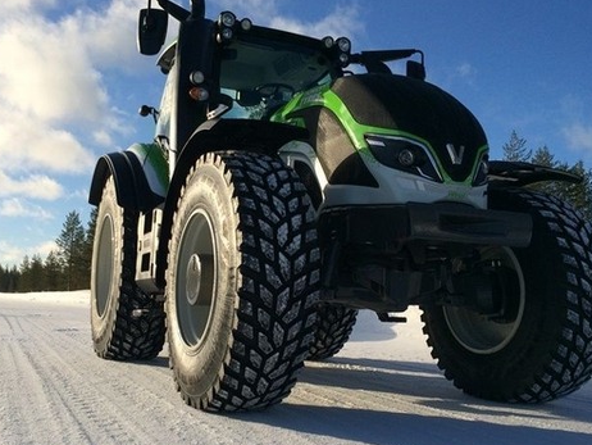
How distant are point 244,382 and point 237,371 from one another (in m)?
0.07

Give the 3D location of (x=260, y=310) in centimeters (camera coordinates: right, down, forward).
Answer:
(-16, 39, 269)

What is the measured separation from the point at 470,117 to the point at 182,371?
214 centimetres

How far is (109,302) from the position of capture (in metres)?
5.51

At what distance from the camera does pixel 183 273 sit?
360cm

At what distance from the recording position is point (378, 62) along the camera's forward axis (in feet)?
16.3

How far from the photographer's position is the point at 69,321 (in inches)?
486

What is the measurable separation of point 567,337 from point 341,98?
1.82 meters

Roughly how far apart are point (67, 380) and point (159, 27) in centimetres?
256

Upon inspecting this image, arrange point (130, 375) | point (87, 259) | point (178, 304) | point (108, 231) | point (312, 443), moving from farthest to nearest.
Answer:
point (87, 259)
point (108, 231)
point (130, 375)
point (178, 304)
point (312, 443)

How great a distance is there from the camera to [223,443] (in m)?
2.36

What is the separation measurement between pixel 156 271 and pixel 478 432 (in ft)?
7.65

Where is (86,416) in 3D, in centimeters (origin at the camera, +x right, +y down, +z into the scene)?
(-99, 92, 280)

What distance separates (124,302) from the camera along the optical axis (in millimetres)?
5121

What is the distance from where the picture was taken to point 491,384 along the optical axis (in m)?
3.82

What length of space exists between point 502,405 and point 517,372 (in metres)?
0.22

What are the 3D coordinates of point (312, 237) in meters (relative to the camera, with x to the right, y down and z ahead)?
(0.07, 0.07, 2.86)

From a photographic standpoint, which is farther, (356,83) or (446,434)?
(356,83)

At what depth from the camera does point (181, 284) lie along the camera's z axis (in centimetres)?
359

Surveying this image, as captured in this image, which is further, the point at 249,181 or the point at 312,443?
the point at 249,181

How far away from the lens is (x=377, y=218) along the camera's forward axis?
124 inches

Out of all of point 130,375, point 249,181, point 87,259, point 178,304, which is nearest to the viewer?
point 249,181

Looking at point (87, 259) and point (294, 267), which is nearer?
point (294, 267)
